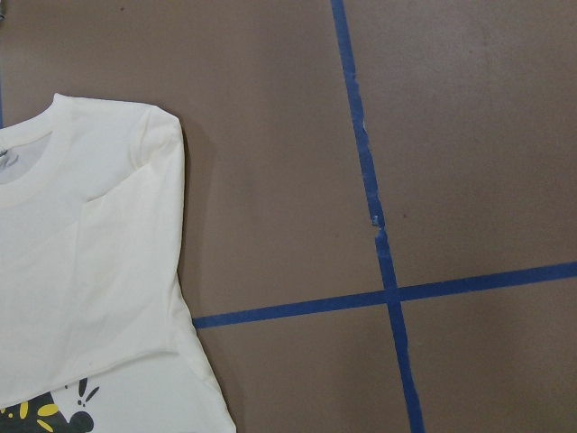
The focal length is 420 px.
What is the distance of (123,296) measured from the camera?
0.395 meters

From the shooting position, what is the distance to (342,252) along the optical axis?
331 mm

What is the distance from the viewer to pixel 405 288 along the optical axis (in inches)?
12.30

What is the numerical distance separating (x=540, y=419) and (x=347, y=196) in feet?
0.664

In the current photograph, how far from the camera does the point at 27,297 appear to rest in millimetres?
438

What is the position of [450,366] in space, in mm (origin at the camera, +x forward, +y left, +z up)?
(298, -115, -108)

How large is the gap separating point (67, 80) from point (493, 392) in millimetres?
490

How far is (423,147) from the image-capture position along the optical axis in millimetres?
316

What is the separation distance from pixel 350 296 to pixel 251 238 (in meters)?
0.096

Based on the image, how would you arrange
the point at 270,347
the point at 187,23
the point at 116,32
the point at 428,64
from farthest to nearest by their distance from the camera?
the point at 116,32 > the point at 187,23 > the point at 270,347 > the point at 428,64

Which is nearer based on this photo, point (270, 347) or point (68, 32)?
point (270, 347)

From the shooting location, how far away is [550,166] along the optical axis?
0.286 meters

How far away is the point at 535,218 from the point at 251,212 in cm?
21.5

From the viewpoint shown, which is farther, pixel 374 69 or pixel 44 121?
pixel 44 121

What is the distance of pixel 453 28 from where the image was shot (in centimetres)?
31.5

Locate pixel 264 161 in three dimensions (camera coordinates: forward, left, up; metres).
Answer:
(0.360, 0.022, 0.046)

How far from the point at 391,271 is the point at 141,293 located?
229 mm

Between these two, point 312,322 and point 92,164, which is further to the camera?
point 92,164

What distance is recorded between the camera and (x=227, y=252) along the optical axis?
0.365 meters

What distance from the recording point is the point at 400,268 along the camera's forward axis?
1.032 feet

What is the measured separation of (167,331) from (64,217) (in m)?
0.169

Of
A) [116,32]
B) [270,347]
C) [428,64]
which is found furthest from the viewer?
[116,32]

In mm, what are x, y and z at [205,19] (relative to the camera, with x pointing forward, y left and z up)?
(391, 79, 184)
